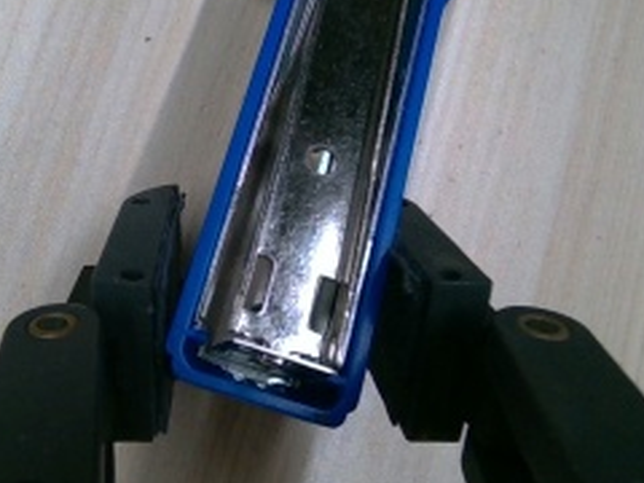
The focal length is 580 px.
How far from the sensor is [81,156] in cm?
10.9

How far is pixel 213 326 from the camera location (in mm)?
77

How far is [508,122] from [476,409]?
80 mm

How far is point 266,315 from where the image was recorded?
78 mm

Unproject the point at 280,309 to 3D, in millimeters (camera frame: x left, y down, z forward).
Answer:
(6, 9, 79)

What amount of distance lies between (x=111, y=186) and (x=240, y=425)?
5.3 centimetres

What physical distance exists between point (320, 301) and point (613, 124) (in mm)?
101

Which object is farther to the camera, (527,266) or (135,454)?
(527,266)

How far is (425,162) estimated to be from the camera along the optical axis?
13.1cm

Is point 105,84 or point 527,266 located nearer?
point 105,84

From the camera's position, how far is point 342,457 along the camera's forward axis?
116mm

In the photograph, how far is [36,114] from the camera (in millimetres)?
107

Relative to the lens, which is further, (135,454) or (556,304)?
(556,304)

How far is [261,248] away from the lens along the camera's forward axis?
0.079 meters

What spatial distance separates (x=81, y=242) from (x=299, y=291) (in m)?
0.051

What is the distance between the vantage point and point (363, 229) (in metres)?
0.082

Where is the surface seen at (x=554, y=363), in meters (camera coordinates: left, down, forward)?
(-0.025, 0.013, 0.068)

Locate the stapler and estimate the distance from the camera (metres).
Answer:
[315, 156], 0.082 metres
